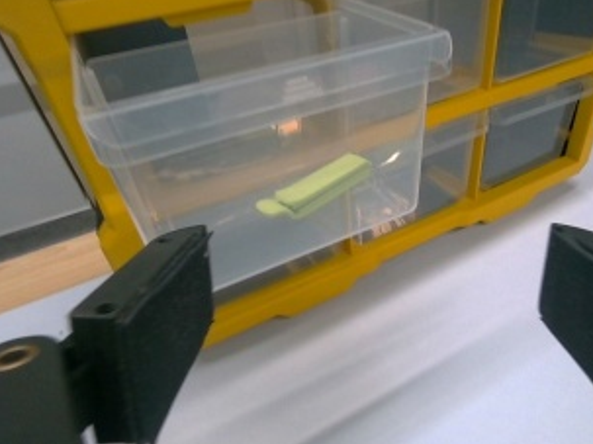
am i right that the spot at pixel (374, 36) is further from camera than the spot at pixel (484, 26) No
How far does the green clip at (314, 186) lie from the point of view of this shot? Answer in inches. 6.4 in
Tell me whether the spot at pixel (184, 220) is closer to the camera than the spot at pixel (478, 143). Yes
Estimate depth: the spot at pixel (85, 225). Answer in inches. 54.6 in
